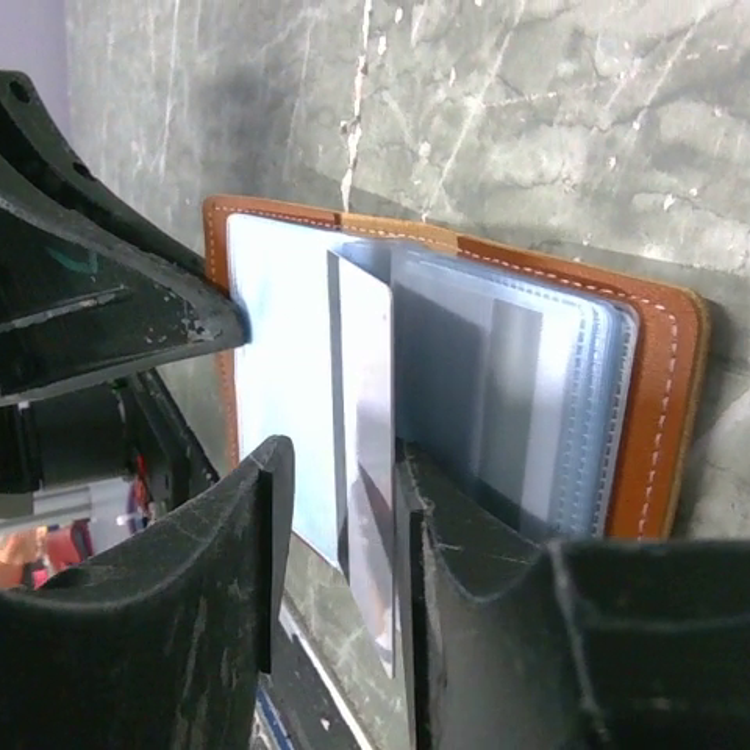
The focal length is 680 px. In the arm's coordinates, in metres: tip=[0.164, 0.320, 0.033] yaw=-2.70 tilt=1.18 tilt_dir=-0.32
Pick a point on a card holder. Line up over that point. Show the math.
Card holder: at (666, 308)
Going straight down, the gripper lands at: (368, 452)
Error right in the picture: about 0.064 m
Error up in the picture: about 0.036 m
Picture right, in the arm's axes = (cos(yaw), sin(yaw)) = (cos(-2.70), sin(-2.70)) = (-0.904, -0.427)
Picture up, in the arm's axes = (-sin(yaw), cos(yaw)) = (0.427, -0.904)
Move = error right * picture right + error up * picture up = 0.064 * (-0.904, -0.427) + 0.036 * (0.427, -0.904) = (-0.042, -0.060) m
New position = tip + move = (0.164, 0.320) + (-0.042, -0.060) = (0.122, 0.260) m
Distance to move = sqrt((-0.042)^2 + (-0.060)^2) = 0.073 m
Already lined up (within 0.02 m)? 0.073 >= 0.02, so no
